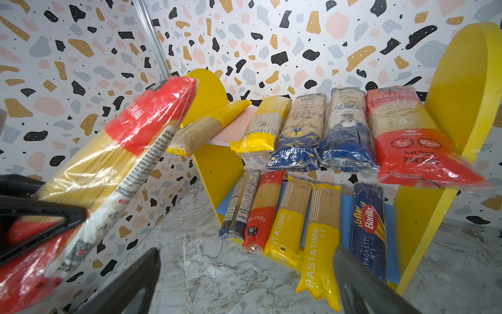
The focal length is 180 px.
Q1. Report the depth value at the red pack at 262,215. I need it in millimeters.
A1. approx. 489 millimeters

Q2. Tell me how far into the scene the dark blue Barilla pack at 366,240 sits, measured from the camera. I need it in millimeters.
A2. approx. 381 millimeters

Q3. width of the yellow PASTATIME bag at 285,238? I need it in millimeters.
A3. approx. 75 millimeters

